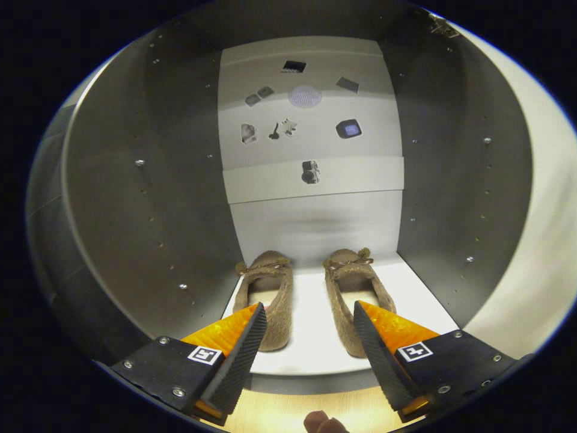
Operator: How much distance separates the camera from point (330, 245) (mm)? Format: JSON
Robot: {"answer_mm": 382}
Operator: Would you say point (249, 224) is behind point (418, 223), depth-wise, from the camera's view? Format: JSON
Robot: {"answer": true}
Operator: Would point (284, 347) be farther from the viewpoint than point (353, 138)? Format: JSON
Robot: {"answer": false}
